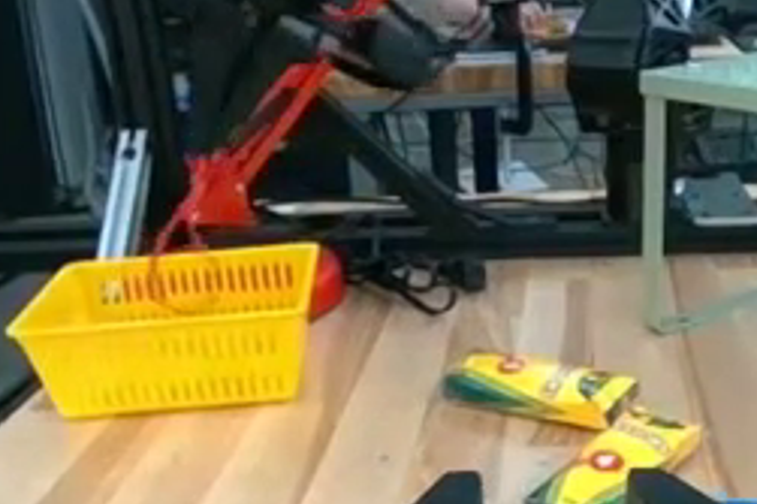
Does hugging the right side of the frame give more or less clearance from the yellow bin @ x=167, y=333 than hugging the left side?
more

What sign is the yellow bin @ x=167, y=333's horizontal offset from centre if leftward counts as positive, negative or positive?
positive

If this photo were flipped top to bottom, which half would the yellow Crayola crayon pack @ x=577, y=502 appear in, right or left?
right

